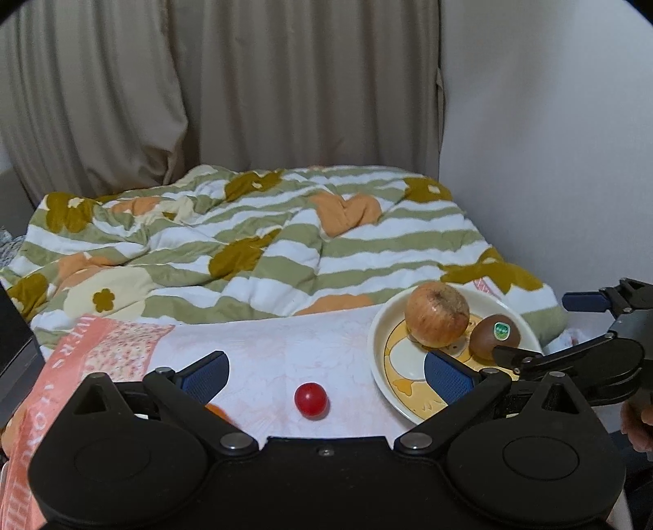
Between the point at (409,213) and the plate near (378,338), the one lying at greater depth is the point at (409,213).
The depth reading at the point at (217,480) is two inches.
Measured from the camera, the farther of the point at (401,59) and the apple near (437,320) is the point at (401,59).
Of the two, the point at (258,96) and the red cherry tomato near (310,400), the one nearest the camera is the red cherry tomato near (310,400).
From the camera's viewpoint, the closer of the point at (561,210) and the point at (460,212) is the point at (561,210).
